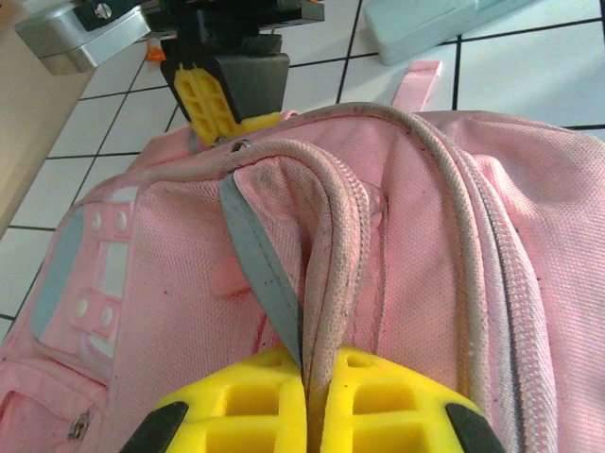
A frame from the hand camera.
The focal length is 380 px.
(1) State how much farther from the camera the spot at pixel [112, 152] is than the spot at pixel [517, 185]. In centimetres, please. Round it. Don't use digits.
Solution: Thirty-four centimetres.
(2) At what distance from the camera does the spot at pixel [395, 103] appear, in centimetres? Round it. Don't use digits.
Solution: Thirty-one centimetres.
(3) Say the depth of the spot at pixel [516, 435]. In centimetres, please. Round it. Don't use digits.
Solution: Eight centimetres.
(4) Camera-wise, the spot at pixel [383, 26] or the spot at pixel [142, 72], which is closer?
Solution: The spot at pixel [383, 26].
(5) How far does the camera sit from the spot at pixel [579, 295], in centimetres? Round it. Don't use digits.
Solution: Nine centimetres.
